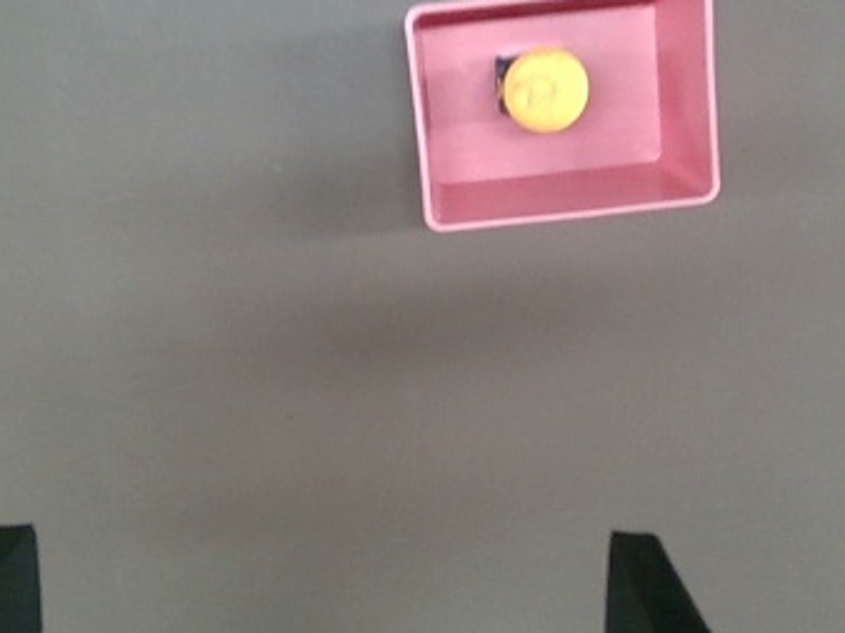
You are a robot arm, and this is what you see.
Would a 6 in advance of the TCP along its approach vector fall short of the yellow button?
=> yes
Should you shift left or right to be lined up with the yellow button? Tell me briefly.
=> Going by the photo, right.
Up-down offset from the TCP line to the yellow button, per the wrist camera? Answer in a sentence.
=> It's 3.2 in up.
